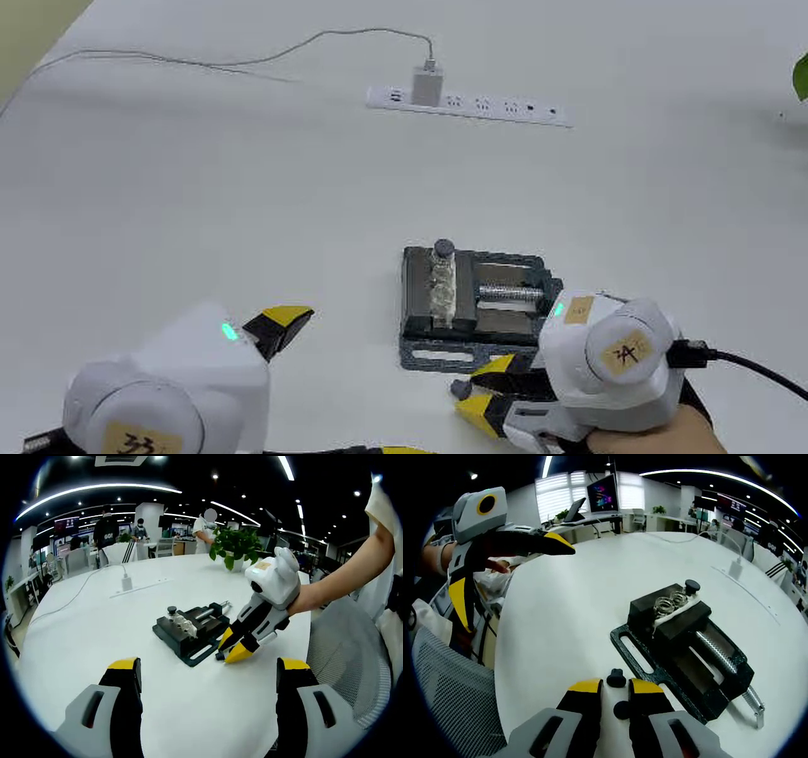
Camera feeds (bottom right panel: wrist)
the point at column 653, row 589 depth (from camera):
23 cm.
the point at column 585, row 579 distance from lens:
27 cm.
depth of the rubber stopper at column 614, row 677:
12 cm.
the point at column 574, row 659 depth:
14 cm.
distance the point at column 674, row 534 to the rubber stopper at column 614, row 677:
86 cm.
